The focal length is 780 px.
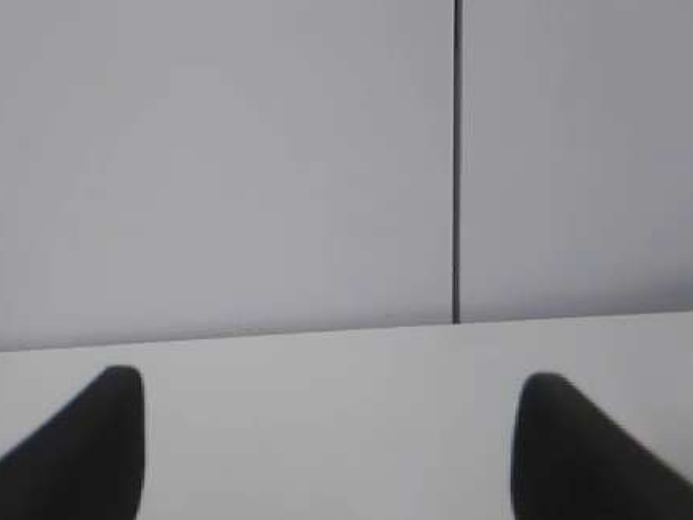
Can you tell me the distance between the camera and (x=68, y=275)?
652mm

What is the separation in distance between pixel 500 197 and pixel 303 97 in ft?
0.595

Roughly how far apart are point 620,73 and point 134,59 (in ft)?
1.225

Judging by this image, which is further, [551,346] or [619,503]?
[551,346]

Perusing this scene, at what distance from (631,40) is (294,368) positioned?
0.362 meters

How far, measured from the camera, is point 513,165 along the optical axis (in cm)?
63.1

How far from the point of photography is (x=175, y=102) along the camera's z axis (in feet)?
1.944

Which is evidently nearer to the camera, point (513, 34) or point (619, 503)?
point (619, 503)

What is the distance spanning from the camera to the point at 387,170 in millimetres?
625

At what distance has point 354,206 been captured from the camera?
63.8 centimetres

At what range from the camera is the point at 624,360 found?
2.027 ft

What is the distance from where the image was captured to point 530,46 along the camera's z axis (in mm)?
589

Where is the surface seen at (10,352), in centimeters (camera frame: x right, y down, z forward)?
(-29.1, 8.0, 67.9)

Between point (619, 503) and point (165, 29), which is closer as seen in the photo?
point (619, 503)

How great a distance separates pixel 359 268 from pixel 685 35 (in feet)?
1.023

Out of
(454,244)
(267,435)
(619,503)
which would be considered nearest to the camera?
(619,503)

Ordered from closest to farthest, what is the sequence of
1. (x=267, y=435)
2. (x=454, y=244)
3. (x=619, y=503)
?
(x=619, y=503) < (x=267, y=435) < (x=454, y=244)

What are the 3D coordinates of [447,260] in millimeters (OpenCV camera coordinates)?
(86, 0, 665)

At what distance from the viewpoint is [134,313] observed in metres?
0.670

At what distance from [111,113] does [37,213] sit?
0.107 metres

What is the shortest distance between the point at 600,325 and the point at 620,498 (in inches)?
23.82

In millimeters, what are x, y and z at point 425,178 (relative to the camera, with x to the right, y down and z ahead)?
(64, -66, 630)

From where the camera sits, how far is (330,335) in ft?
2.188
